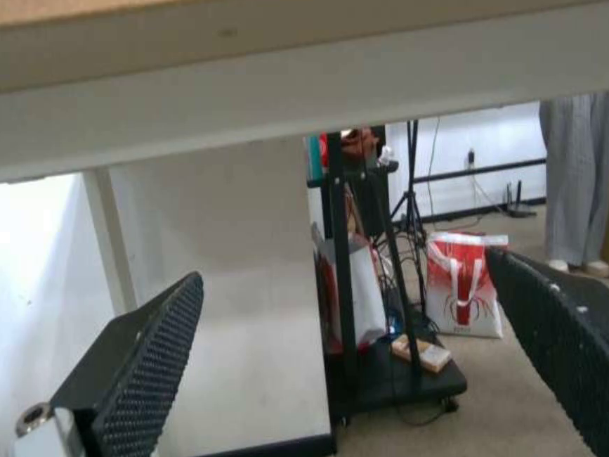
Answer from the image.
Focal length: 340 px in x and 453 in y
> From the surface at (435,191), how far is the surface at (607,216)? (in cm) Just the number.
135.5
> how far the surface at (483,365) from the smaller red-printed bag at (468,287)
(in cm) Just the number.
21.9
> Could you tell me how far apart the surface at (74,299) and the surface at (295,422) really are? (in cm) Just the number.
61.4
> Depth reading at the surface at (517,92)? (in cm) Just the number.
23.7
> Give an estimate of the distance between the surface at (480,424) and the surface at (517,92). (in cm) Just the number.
92.9
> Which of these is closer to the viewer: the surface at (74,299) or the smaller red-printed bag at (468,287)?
surface at (74,299)
